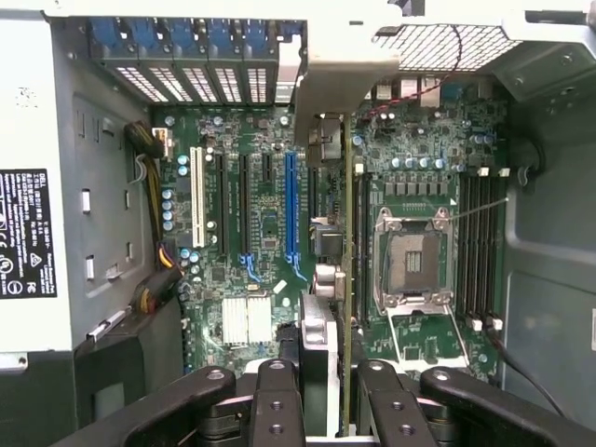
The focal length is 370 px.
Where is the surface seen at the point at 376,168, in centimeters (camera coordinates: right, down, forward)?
(7.3, -5.5, 33.6)

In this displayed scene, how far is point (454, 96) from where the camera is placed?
1.097ft

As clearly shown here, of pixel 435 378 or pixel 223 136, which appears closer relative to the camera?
pixel 435 378

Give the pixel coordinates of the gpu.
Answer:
(346,271)

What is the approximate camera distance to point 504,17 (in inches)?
7.48

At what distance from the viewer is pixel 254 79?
0.829 feet

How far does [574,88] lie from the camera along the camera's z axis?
0.251 m

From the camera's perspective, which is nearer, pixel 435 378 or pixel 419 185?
pixel 435 378

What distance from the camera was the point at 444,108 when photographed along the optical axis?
0.337 m

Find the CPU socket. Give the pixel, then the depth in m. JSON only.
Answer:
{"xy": [410, 261], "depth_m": 0.345}

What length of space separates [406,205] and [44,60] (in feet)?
0.937

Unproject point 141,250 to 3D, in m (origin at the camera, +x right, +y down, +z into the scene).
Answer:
(-0.125, 0.018, 0.293)

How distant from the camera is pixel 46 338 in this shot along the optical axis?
18.4cm

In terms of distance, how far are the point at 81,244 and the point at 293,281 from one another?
18.5 cm

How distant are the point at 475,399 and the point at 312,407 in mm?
49

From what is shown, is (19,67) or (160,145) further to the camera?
(160,145)

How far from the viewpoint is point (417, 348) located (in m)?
0.355

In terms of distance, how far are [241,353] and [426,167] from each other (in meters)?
0.243

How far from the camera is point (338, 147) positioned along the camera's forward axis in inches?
4.93
